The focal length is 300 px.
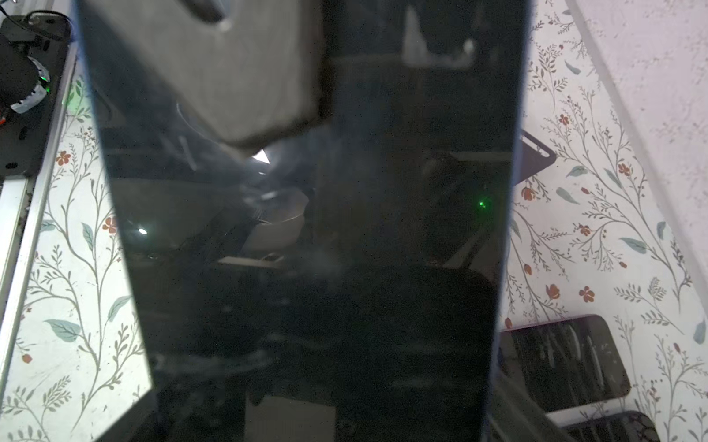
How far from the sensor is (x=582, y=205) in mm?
378

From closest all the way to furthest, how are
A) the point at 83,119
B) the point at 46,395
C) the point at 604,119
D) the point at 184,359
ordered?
the point at 184,359
the point at 46,395
the point at 83,119
the point at 604,119

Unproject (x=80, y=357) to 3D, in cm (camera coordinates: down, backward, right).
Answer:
(11.2, -25.6, -24.2)

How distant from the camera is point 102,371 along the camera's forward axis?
0.256 m

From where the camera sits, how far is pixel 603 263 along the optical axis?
1.189 ft

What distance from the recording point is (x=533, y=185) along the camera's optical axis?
0.375 metres

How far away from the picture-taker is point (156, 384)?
6.0 cm

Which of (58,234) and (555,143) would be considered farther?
(555,143)

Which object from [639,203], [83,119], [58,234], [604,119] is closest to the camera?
[58,234]

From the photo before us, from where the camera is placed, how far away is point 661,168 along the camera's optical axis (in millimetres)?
428

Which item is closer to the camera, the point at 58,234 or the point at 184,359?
the point at 184,359

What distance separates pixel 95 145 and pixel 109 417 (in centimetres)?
25.0

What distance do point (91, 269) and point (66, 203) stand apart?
7.4cm

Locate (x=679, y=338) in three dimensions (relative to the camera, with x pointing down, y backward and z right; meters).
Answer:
(0.116, -0.353, 0.349)

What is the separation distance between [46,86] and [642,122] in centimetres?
76.5

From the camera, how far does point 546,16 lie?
459 mm

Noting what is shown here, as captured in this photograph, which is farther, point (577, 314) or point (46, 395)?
point (577, 314)

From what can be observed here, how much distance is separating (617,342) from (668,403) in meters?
0.064

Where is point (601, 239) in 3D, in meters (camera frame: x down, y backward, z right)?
(0.018, -0.370, 0.289)

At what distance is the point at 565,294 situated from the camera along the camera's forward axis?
345 mm

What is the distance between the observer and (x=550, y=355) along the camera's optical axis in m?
0.316

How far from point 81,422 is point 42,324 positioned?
0.089 metres

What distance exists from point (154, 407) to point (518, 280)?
35.4 centimetres
